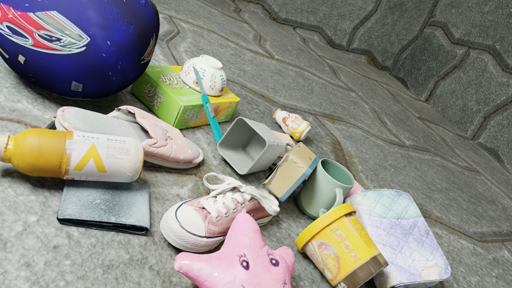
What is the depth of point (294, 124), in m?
1.005
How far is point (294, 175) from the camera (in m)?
0.700
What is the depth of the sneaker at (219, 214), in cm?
58.7
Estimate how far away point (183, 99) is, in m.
0.833
